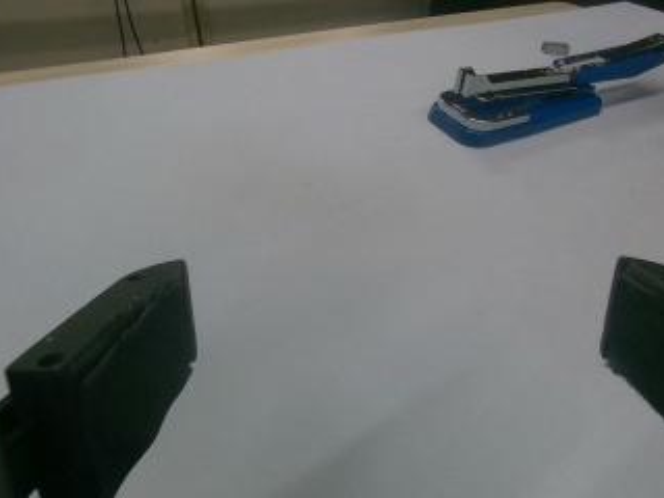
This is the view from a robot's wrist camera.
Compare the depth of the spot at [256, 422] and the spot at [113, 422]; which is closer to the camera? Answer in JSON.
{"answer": "spot at [113, 422]"}
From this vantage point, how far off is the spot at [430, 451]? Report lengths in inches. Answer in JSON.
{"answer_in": 5.8}
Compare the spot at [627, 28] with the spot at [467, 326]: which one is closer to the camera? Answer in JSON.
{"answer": "spot at [467, 326]"}
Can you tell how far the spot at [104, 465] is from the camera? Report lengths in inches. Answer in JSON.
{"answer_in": 2.5}
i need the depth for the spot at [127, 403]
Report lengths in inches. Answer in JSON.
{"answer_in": 2.7}
